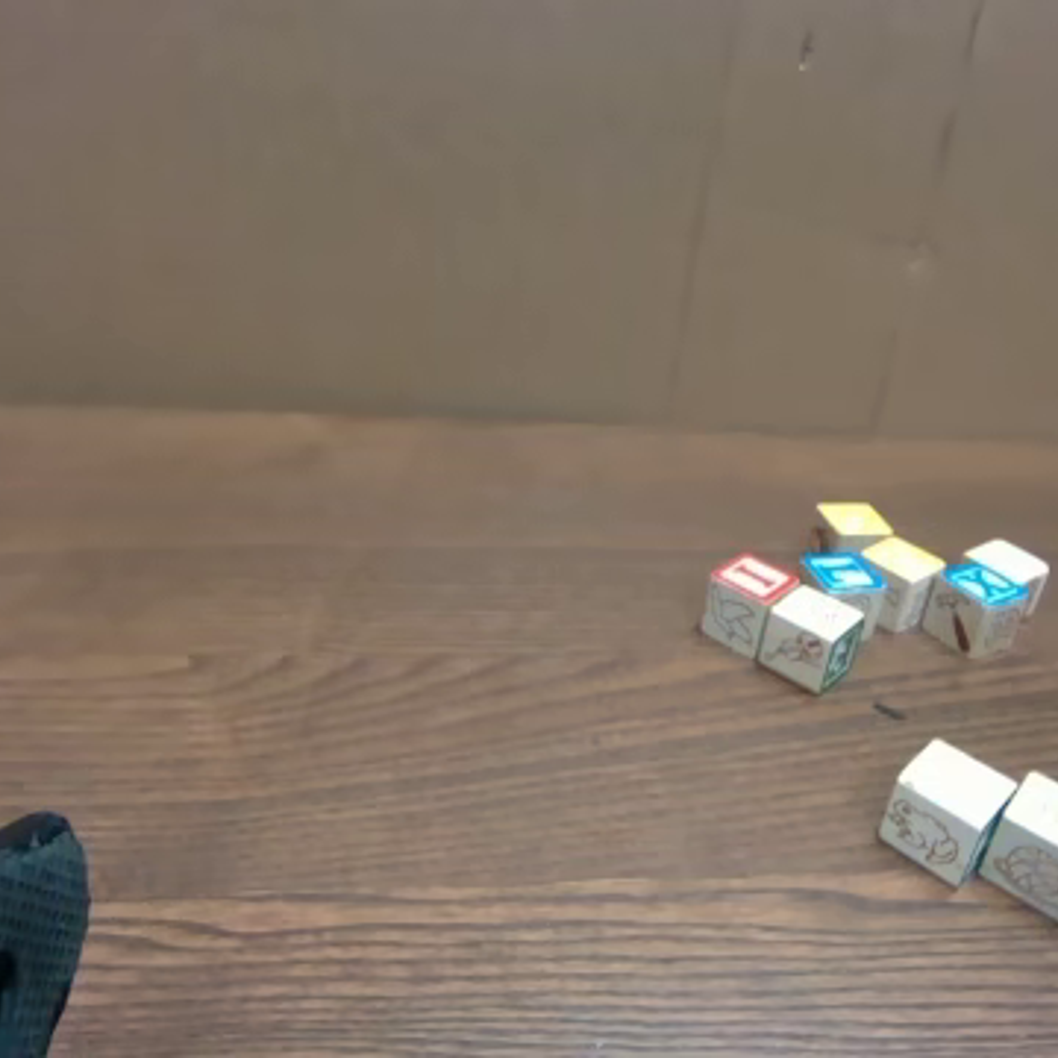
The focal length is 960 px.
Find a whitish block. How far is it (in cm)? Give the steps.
Position in the image: (953, 792)
Opposite edges: (917, 859), (969, 760)
Size in pixels = √((969 - 917)² + (859 - 760)²) = 112 px
True size ≈ 3.8 cm
Depth = focal length · true size / size in pixels = 960 · 3.8 / 112 = 32.6 cm
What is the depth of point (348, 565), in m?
0.46
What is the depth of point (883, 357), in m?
0.63
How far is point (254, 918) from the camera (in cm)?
28.2
